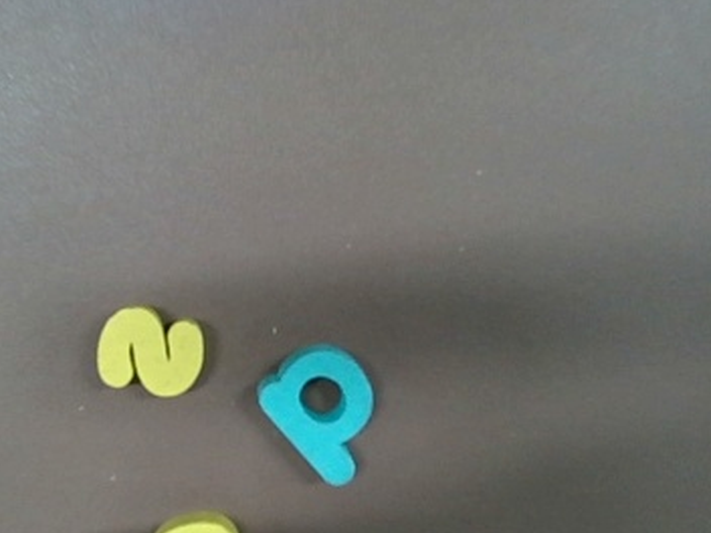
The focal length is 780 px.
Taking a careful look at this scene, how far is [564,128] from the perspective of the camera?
7.88 inches

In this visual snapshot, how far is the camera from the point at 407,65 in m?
0.193

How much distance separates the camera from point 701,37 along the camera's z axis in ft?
0.669

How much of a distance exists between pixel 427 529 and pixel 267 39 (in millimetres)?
129

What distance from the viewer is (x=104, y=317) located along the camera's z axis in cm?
18.5

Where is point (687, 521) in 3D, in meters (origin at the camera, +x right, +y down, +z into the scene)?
(0.088, 0.068, 0.214)

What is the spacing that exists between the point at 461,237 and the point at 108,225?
8.6cm

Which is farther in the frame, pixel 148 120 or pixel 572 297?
pixel 572 297

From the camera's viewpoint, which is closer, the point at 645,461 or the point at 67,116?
the point at 67,116

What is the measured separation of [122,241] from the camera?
0.606 feet

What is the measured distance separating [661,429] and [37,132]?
0.173 metres

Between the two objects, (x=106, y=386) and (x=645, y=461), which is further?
(x=645, y=461)

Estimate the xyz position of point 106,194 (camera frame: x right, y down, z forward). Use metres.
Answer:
(-0.059, -0.017, 0.183)

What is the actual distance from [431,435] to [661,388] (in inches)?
2.37

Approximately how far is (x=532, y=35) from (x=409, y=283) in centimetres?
6.5

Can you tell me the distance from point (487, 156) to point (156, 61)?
8.2 cm

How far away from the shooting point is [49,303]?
183 mm

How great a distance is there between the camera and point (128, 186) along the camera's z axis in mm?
184

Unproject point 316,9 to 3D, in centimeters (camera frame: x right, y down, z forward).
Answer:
(-1.0, -5.9, 18.9)

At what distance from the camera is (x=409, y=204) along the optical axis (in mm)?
195

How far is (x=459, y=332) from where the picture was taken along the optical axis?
7.87 inches
